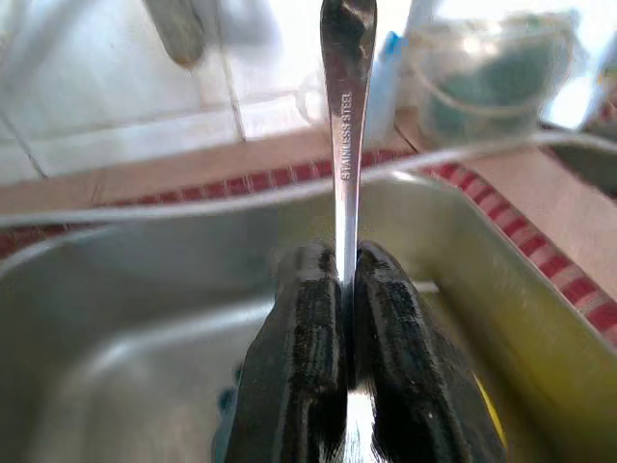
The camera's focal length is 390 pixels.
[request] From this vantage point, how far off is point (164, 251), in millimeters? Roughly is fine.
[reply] ~338 mm
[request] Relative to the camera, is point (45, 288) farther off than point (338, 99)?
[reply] yes
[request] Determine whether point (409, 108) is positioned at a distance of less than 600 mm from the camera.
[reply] yes
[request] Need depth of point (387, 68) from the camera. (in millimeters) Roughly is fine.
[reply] ~310 mm
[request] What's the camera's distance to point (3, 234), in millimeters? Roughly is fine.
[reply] ~304 mm
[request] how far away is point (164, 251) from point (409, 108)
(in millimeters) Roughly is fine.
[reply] ~251 mm
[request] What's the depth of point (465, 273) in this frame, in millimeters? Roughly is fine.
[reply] ~327 mm
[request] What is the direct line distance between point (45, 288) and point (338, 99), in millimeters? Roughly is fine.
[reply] ~326 mm
